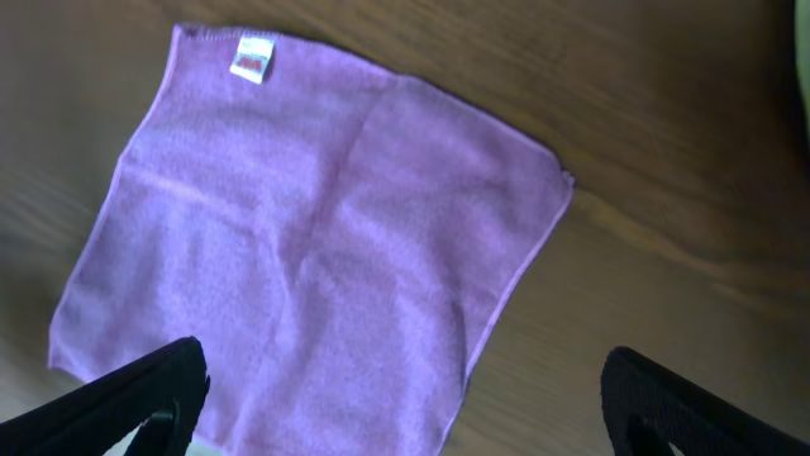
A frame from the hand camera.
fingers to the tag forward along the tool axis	22cm
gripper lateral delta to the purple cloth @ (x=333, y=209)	left 5cm
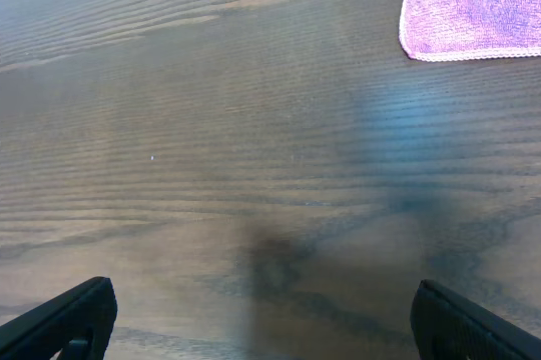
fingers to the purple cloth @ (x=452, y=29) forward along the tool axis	15cm
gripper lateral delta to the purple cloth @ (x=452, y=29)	right 12cm
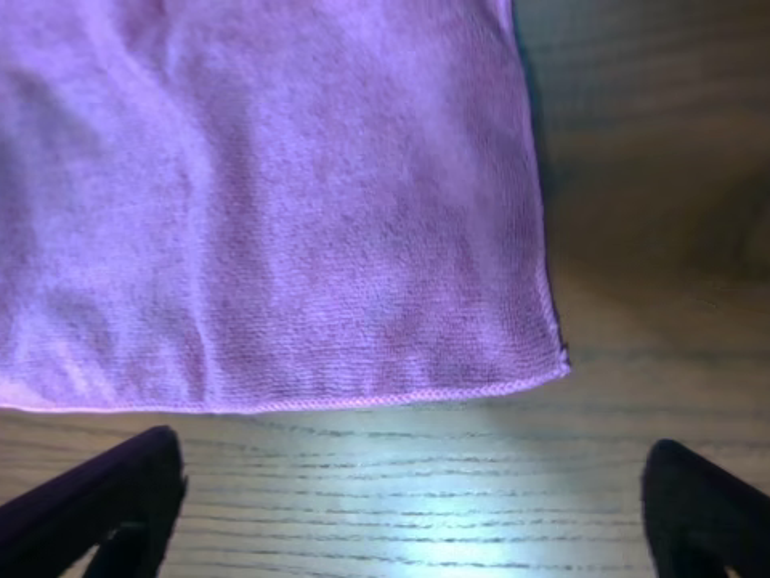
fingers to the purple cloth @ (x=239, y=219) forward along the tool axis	13cm
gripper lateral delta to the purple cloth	left 7cm
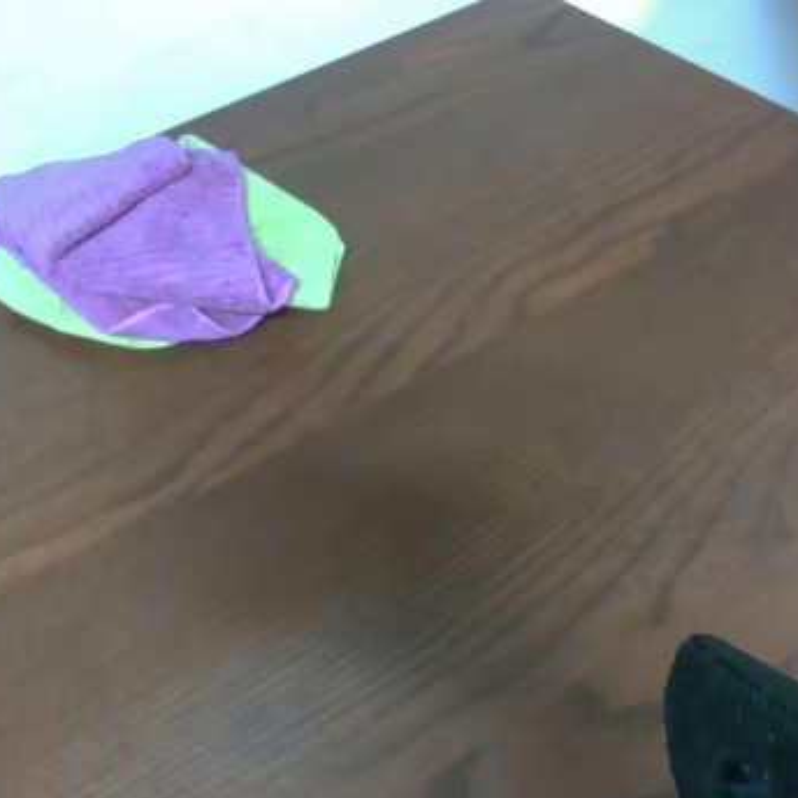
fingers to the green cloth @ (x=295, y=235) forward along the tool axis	42cm
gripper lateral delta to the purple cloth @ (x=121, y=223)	left 11cm
